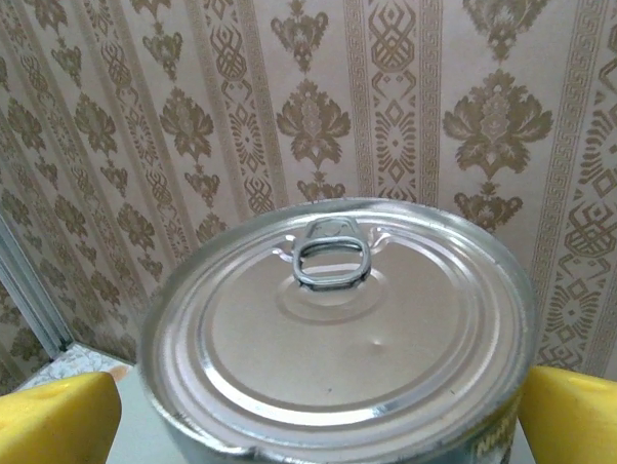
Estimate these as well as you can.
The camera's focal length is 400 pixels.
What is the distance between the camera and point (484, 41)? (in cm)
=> 25.2
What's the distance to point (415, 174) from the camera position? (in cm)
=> 31.7
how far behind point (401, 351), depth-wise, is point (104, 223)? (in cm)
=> 48.6
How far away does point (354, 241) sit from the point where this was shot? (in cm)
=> 10.5
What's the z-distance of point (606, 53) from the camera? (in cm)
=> 22.8
